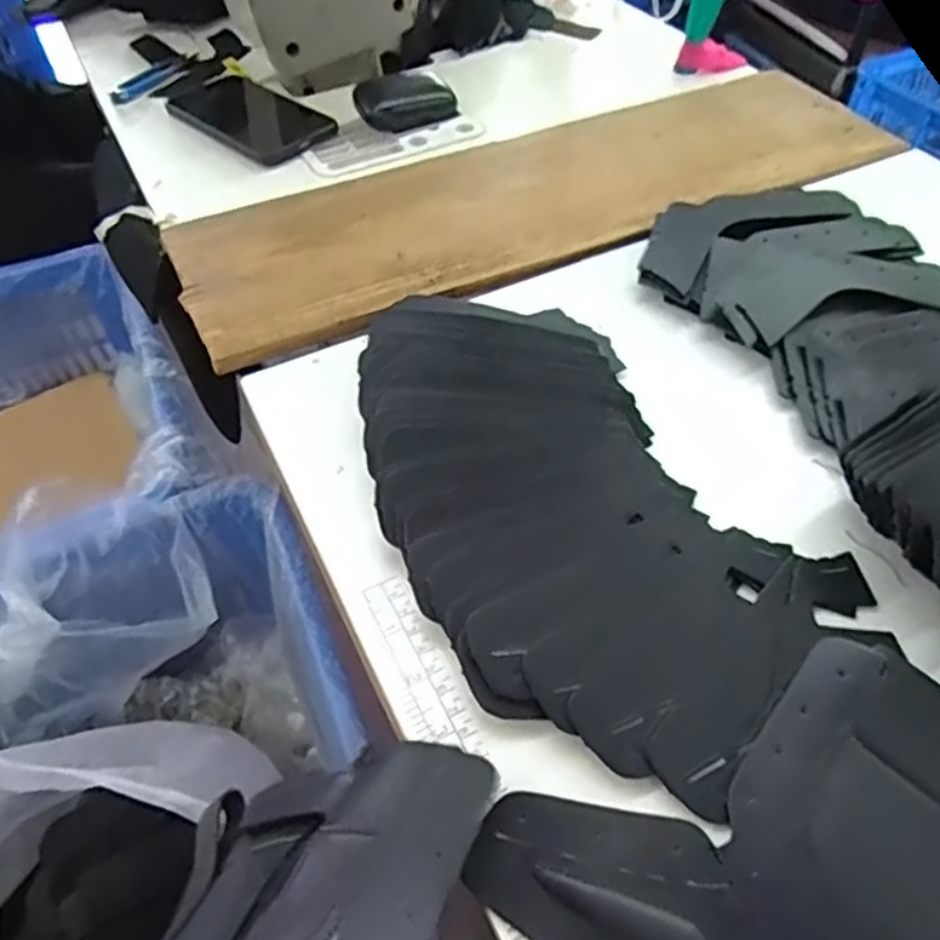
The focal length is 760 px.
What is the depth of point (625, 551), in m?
0.350
